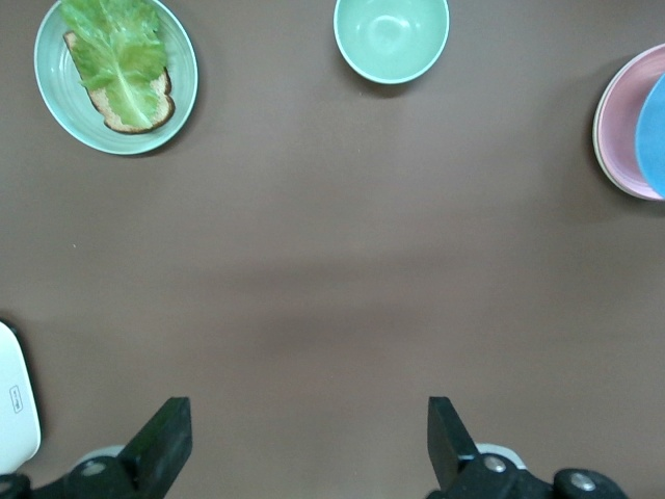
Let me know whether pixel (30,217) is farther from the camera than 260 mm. Yes
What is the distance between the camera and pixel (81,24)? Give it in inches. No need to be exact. Approx. 19 in
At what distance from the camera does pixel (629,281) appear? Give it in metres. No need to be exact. Approx. 0.58 m
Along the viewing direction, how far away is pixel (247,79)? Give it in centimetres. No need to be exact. Approx. 52 cm
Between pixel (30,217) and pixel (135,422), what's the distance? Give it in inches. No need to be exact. Approx. 13 in
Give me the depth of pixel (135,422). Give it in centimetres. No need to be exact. Approx. 62 cm
